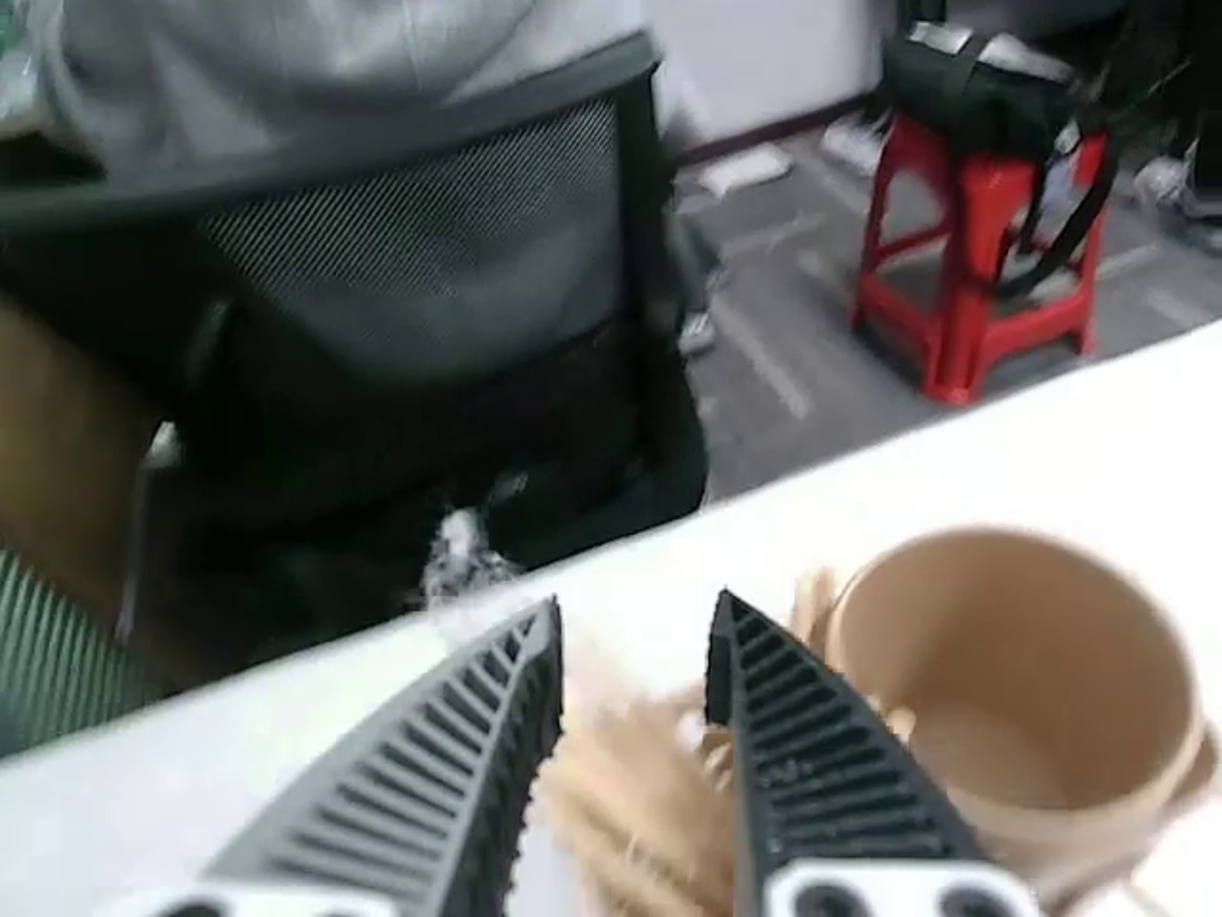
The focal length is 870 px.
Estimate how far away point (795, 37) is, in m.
2.120
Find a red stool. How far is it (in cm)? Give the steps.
Location: (957, 339)
Edge pixels: (957, 404), (1000, 161)
Size in pixels = √((1000 - 957)² + (404 - 161)²) = 247 px
True size ≈ 39.5 cm
Distance = focal length × true size / size in pixels = 870 × 39.5 / 247 = 139.1 cm
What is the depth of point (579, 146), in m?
0.544
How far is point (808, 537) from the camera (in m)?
0.411
